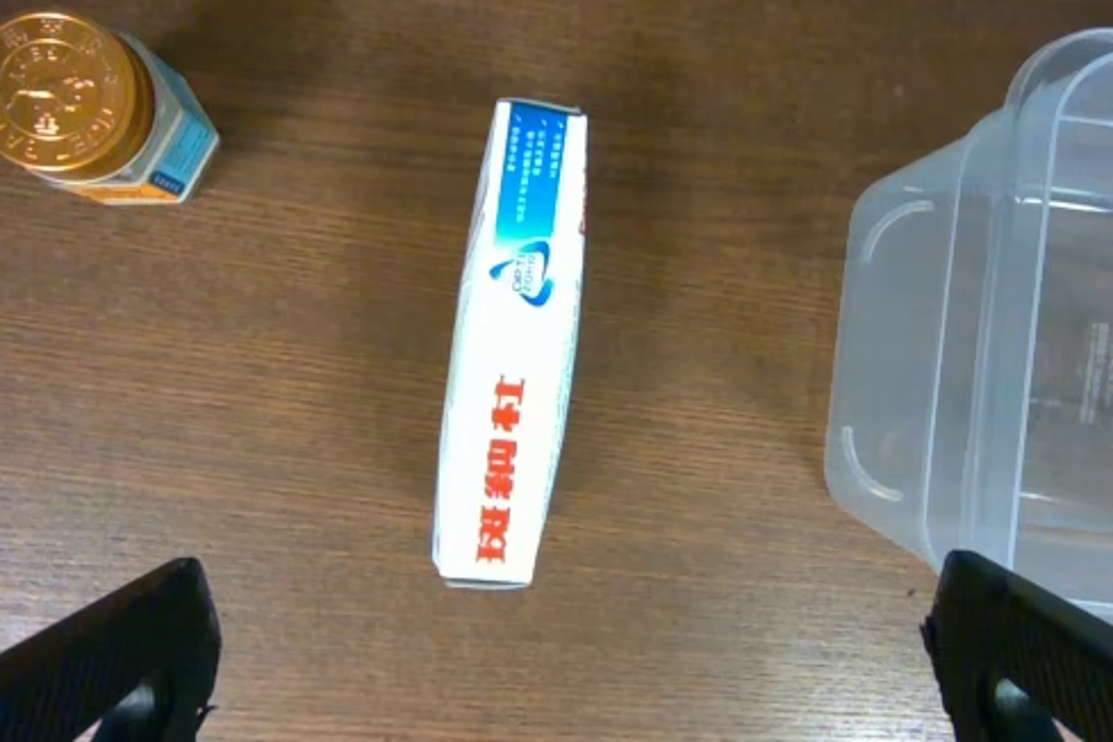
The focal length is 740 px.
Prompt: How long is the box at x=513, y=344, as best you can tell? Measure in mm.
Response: 122 mm

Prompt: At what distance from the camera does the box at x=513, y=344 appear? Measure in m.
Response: 0.187 m

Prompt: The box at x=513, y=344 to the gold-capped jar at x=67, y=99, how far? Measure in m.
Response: 0.120 m

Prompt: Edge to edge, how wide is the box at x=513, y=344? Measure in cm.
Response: 3.1 cm

